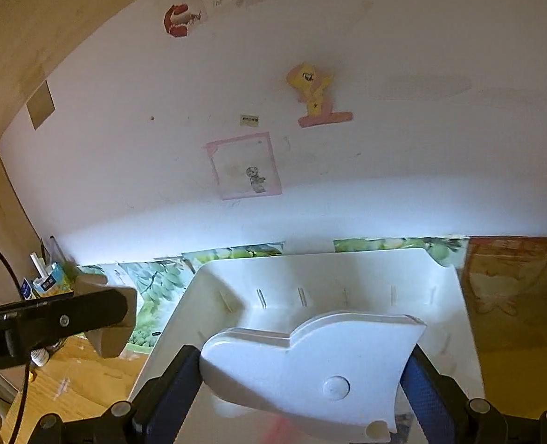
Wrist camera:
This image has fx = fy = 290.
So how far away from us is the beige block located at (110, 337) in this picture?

13.1 cm.

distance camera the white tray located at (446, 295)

26.0 cm.

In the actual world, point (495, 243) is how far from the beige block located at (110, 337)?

36.7 cm.

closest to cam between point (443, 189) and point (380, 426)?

Point (380, 426).

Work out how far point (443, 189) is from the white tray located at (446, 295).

11.3 cm.

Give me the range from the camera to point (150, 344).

39.2 cm.

